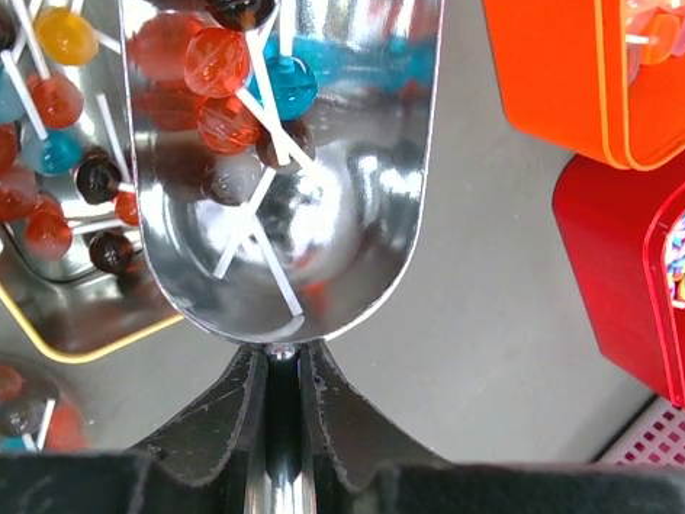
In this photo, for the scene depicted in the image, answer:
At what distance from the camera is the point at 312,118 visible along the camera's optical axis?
0.128 metres

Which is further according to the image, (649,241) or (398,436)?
(649,241)

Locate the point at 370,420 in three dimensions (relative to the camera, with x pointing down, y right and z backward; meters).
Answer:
(0.027, 0.005, -0.094)

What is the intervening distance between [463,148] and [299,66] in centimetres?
14.5

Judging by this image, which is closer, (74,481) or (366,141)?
(74,481)

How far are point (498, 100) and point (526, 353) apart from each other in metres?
0.165

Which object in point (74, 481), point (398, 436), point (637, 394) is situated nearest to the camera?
point (74, 481)

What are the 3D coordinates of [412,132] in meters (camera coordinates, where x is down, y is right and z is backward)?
(-0.027, 0.015, -0.128)

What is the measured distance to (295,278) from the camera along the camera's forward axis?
133 millimetres

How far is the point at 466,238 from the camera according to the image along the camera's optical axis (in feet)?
0.914

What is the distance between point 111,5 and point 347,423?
140 mm

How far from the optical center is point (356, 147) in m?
0.131

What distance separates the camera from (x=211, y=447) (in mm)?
79

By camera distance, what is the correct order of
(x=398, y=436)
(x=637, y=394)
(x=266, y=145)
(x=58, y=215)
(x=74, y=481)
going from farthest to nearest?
(x=637, y=394), (x=58, y=215), (x=266, y=145), (x=398, y=436), (x=74, y=481)

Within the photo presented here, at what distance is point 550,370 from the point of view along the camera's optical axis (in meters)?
0.372

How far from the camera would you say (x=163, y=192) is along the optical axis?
0.128 meters

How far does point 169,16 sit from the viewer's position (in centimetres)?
11.6

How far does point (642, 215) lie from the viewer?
0.257 metres

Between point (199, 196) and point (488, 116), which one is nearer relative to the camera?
point (199, 196)

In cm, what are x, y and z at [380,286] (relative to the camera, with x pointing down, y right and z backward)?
(0.7, 0.9, -13.1)

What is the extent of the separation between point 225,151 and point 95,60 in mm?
70

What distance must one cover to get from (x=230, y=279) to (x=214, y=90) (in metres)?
0.042

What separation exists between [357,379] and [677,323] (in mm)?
245
